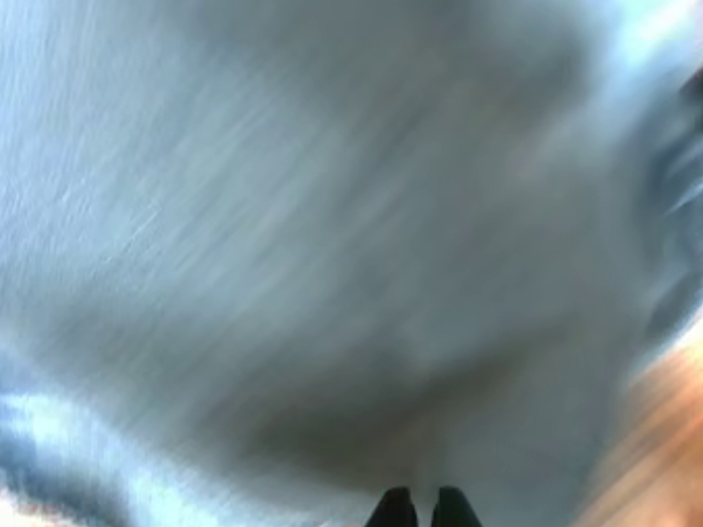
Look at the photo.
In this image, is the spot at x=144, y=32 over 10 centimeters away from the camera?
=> Yes
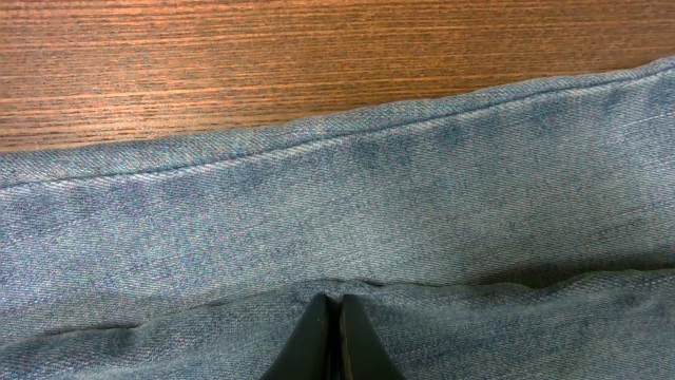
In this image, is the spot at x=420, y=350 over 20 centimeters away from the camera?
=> No
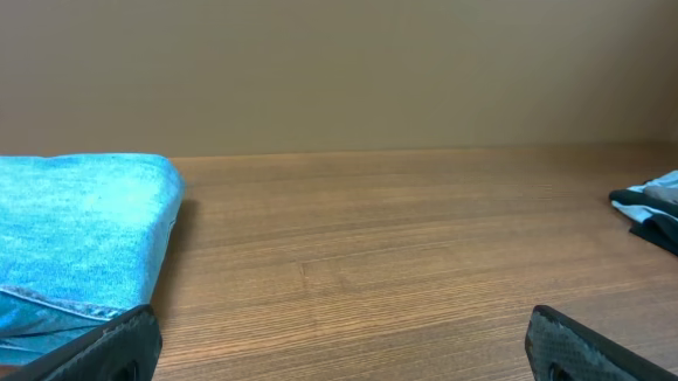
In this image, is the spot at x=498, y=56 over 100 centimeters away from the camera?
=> No
